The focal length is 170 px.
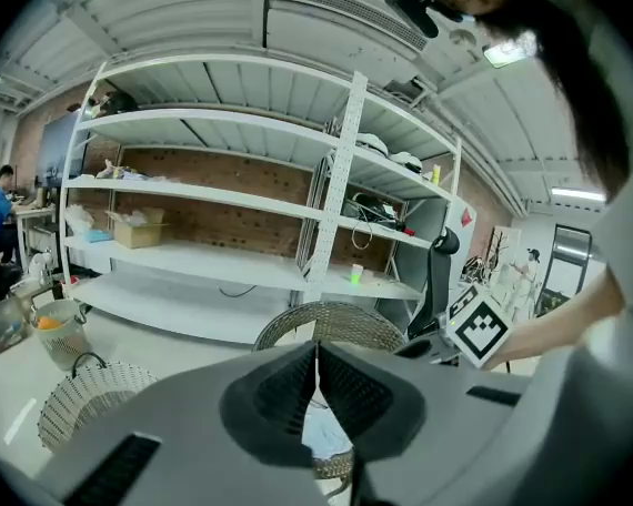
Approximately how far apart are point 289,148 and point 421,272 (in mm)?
1538

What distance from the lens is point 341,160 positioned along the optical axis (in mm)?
872

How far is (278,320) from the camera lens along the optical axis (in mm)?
580

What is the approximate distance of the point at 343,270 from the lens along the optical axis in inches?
59.00

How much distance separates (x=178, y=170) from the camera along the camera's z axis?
1176 millimetres

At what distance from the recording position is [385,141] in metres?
1.352

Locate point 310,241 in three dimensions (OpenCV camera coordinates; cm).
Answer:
(-5.5, -10.6, 151.8)

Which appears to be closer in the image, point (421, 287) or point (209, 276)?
point (209, 276)

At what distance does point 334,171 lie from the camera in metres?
0.876

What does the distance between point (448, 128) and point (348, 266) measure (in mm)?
2102

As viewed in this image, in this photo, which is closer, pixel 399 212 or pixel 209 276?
pixel 209 276

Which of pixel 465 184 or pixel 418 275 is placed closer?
pixel 418 275

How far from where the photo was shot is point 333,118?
3.973ft

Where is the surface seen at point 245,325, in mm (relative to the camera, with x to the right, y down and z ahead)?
(-500, 511, 1079)

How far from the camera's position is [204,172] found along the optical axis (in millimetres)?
1247

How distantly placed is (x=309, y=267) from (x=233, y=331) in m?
0.667

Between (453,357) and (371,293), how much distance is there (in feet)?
3.323

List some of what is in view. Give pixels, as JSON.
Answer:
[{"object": "clothes", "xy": [324, 434]}]
